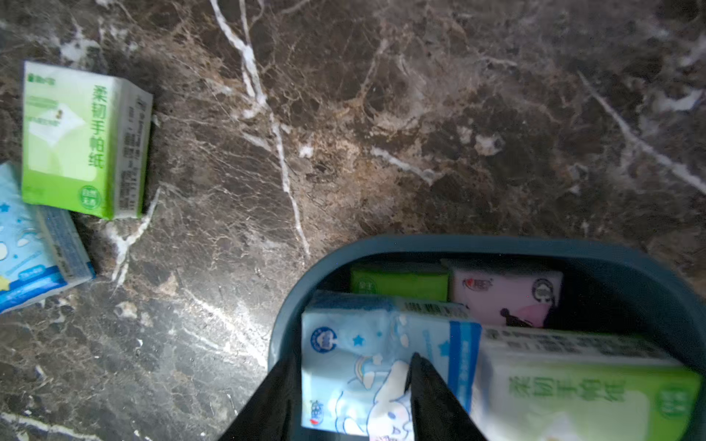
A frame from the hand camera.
How far vertically does the blue cartoon pack at column 355, row 343 sit from the gripper's forward line, in the gripper's own frame?
Answer:
Up: 0.5 centimeters
Estimate how much forward motion is left before the fingertips draw even with the blue cartoon pack at column 355, row 343.
Answer:
~0.5 centimeters
